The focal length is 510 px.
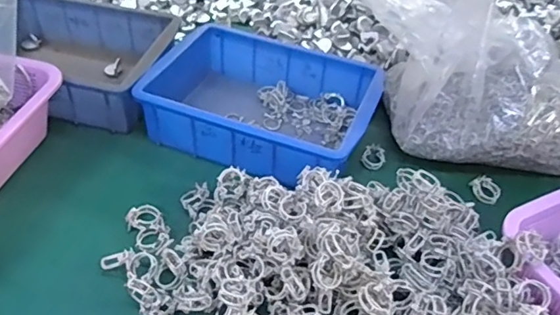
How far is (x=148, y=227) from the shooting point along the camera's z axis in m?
0.484

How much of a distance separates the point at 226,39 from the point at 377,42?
204 mm

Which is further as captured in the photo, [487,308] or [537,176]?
[537,176]

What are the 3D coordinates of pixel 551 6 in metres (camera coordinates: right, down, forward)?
(0.396, -0.220, 0.737)

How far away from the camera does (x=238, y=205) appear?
0.480m

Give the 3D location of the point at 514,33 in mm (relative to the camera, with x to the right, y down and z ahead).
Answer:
(267, -141, 576)

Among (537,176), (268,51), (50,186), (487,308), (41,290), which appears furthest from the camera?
(268,51)

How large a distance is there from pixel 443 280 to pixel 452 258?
0.020 metres

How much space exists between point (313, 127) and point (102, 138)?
9.71 inches

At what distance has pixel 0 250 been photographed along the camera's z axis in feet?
1.499

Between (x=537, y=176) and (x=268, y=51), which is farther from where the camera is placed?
(x=268, y=51)

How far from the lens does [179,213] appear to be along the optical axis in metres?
0.503

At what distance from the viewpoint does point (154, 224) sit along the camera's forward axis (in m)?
0.486

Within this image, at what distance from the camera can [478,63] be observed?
53.4 cm

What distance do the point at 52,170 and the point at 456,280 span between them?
0.412m

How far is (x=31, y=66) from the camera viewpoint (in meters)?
0.544

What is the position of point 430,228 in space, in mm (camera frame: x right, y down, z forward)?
(135, 64, 454)

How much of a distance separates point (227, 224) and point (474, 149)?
10.99 inches

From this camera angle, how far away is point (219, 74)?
0.678m

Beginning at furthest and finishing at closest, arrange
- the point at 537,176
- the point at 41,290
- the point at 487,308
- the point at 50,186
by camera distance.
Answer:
the point at 537,176 → the point at 50,186 → the point at 41,290 → the point at 487,308

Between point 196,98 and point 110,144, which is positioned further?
point 196,98

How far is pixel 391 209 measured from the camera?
1.505ft

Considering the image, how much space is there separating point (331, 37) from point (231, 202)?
0.320 meters
